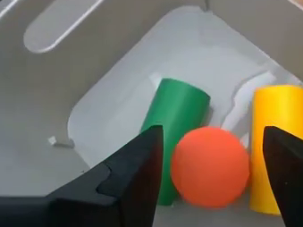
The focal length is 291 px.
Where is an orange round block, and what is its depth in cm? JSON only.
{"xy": [210, 165], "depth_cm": 10.4}
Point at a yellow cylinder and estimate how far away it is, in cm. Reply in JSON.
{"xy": [283, 109], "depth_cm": 13.5}
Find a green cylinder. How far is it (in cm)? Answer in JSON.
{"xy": [177, 121], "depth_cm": 14.3}
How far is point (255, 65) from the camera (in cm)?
17.6
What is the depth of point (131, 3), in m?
0.16
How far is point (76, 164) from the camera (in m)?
0.17
